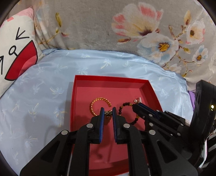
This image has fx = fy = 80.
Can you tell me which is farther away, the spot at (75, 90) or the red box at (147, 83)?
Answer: the red box at (147, 83)
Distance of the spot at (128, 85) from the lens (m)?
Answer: approximately 0.276 metres
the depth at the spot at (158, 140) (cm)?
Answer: approximately 5.0 centimetres
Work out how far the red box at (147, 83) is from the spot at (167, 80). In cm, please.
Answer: approximately 18.8 centimetres
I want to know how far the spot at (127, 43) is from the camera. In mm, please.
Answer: approximately 321 millimetres
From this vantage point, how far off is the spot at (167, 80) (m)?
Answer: approximately 0.354 metres
